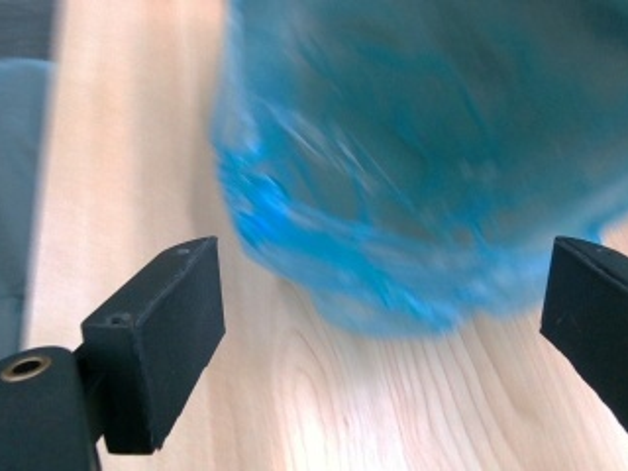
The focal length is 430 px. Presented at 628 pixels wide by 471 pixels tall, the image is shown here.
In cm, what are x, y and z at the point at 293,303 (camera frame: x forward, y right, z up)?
(24.5, -1.1, -3.9)

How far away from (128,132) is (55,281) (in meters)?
0.108

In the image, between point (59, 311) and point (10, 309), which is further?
point (10, 309)

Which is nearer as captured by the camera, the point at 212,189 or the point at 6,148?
the point at 212,189

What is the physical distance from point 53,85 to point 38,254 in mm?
130

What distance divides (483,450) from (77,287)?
231 millimetres

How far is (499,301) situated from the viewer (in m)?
0.255

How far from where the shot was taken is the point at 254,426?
21.0cm

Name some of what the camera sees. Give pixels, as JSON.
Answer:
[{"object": "bag", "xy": [424, 177]}]

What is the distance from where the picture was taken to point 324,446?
21.0 cm

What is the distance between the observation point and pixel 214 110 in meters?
0.310

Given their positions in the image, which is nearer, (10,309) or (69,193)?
(69,193)

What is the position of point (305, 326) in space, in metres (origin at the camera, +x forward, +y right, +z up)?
(0.239, -0.004, -0.051)

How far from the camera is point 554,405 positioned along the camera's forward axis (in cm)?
23.8

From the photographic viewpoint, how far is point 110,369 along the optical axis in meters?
0.066

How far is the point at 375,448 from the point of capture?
0.699 feet

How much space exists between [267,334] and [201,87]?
0.632ft

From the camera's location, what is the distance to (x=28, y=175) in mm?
341
